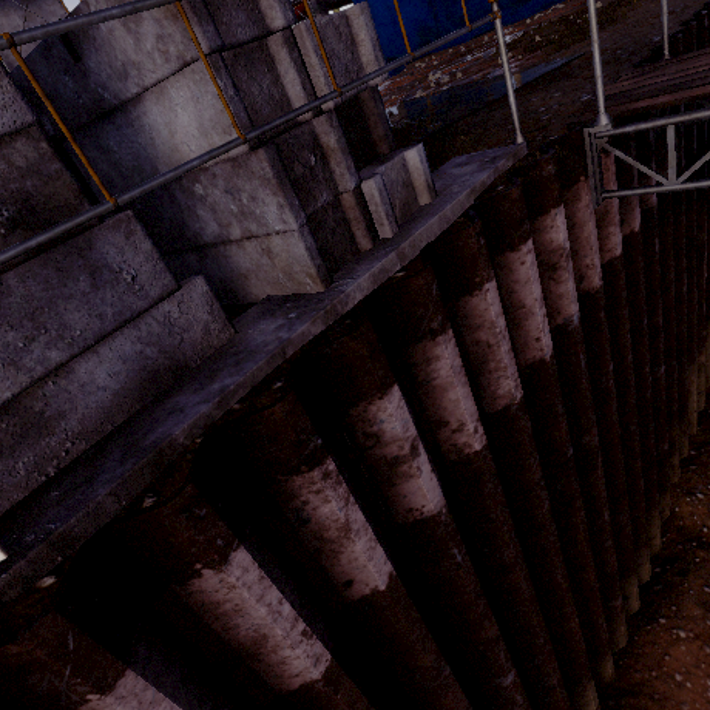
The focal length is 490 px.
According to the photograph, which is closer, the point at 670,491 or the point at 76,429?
the point at 76,429

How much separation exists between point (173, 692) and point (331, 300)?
67.5 inches

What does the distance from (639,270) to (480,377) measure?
2728mm

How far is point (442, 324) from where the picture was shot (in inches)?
101

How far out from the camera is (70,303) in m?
2.00

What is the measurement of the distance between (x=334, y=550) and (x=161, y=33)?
7.64 ft

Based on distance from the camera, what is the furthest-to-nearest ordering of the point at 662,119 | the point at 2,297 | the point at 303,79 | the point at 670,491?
the point at 670,491, the point at 662,119, the point at 303,79, the point at 2,297

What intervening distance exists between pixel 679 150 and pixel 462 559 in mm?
4993

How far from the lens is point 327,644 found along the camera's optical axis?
2.23m

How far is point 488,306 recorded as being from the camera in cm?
289

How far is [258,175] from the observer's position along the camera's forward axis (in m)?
2.32

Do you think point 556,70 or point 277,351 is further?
point 556,70

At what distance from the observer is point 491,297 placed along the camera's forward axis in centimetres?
288

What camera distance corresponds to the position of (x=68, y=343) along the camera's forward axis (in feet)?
6.57

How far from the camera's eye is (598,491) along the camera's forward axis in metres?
4.69

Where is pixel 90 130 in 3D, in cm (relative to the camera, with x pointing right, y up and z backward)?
(-144, 122, -284)

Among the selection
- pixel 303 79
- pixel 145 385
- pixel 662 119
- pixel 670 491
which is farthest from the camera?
pixel 670 491

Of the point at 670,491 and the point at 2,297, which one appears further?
the point at 670,491

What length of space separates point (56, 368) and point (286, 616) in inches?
53.5

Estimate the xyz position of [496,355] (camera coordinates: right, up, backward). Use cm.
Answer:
(89, -1, -305)

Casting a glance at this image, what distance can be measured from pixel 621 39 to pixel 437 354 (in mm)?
5784

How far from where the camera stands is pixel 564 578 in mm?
4235

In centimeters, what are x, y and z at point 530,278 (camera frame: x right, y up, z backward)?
(114, 49, -320)
